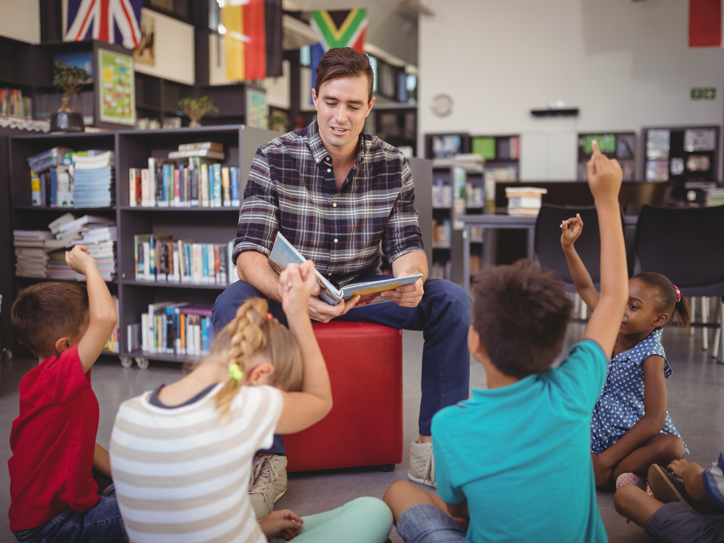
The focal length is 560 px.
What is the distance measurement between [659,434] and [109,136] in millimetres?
3123

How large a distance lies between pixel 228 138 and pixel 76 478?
7.49 feet

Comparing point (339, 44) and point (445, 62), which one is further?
point (445, 62)

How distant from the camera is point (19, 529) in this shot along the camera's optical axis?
121 centimetres

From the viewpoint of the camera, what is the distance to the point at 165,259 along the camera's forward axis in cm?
317

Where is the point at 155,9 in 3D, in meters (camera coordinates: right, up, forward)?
(-2.66, 3.37, 7.26)

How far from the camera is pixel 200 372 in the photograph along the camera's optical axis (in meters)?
0.95

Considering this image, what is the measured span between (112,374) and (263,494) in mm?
1875

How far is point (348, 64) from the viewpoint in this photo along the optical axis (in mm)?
1815

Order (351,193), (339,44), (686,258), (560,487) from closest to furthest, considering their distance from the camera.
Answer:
(560,487)
(351,193)
(686,258)
(339,44)

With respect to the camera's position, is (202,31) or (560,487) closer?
(560,487)

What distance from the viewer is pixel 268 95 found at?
31.9ft

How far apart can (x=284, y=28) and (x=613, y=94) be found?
5.34m

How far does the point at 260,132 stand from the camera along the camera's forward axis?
9.83 ft

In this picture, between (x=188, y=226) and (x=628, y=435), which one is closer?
(x=628, y=435)

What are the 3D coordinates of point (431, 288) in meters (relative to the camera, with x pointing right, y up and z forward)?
(0.22, -0.05, 1.78)

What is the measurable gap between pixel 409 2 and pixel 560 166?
319cm

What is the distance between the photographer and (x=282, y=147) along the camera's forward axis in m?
1.92

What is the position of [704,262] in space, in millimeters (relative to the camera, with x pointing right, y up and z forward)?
(1832, 46, 3018)

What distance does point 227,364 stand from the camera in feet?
3.14

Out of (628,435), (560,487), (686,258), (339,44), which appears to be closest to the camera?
(560,487)

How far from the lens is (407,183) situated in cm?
203

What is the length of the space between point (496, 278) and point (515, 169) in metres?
8.01
